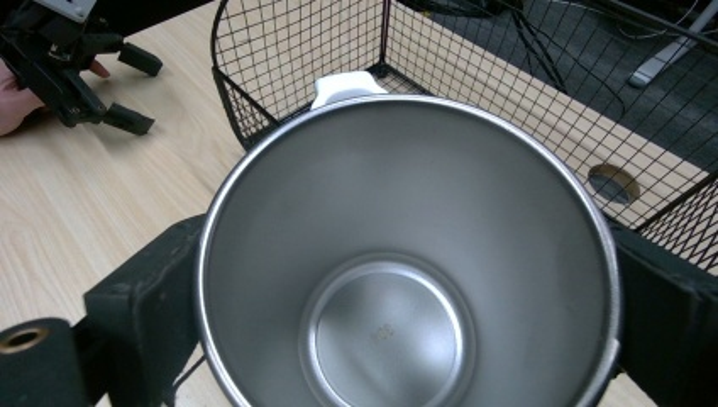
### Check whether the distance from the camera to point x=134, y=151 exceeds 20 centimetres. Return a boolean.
True

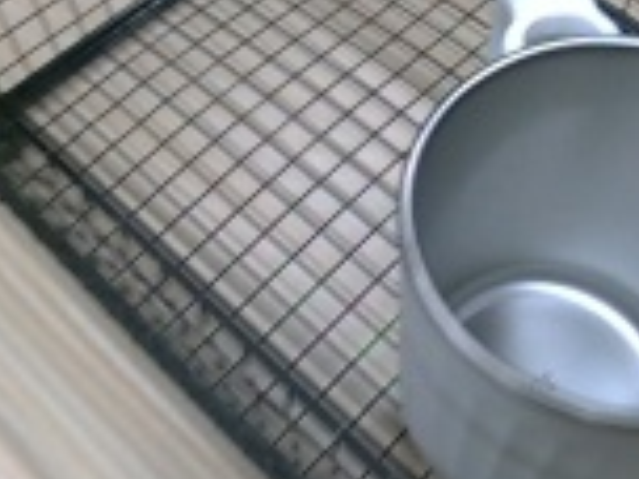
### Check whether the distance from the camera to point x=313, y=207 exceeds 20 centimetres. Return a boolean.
True

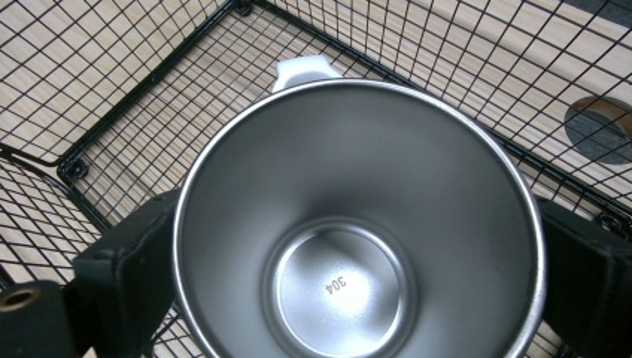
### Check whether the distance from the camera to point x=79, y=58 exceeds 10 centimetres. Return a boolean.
True

